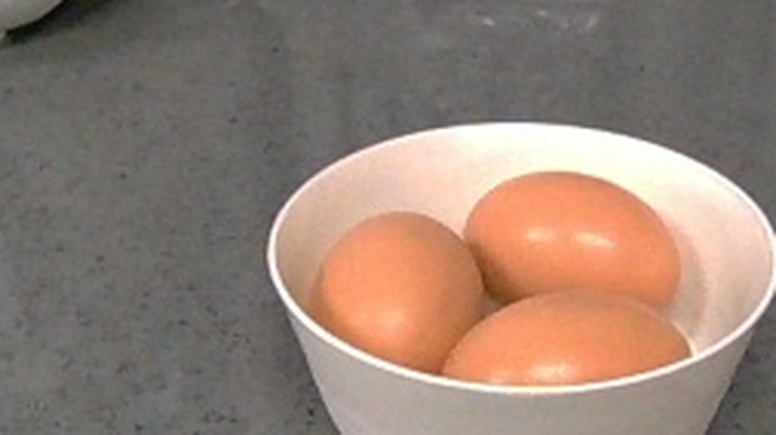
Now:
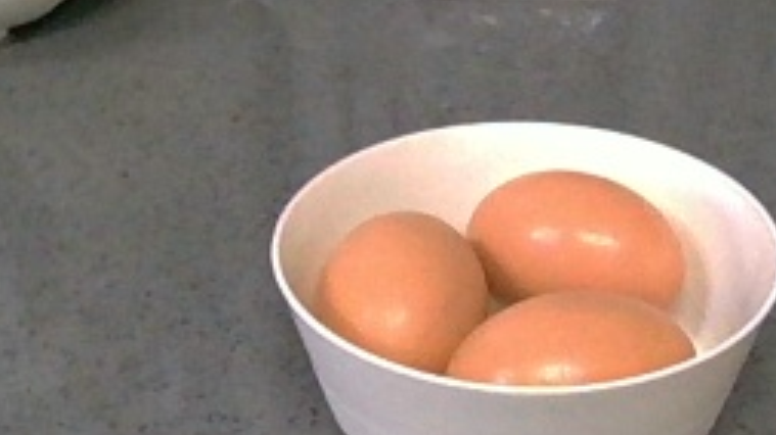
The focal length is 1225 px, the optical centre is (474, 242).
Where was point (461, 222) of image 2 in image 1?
[457, 223]
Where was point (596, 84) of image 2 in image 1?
[593, 85]
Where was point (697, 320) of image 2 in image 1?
[693, 320]
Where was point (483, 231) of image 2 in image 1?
[479, 232]
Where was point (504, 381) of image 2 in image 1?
[500, 381]
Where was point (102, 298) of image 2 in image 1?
[99, 299]
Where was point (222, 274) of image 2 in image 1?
[219, 275]
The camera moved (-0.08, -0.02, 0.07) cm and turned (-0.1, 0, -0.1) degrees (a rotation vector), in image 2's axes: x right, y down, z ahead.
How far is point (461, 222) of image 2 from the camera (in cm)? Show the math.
Match in image 1: (457, 223)
Lens distortion: small
With the camera's turn undone = (457, 223) rotated by (0.1, 0, 0.1) degrees = (457, 221)
Parallax in x = 457 − 461 = -4 px, too small to triangulate
Estimated depth ≈ 33.0 cm
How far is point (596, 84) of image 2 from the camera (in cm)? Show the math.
Match in image 1: (593, 85)
Lens distortion: small
With the camera's turn undone = (593, 85) rotated by (0.1, 0, 0.1) degrees = (593, 83)
Parallax in x = 593 − 596 = -3 px, too small to triangulate
Estimated depth ≈ 47.9 cm
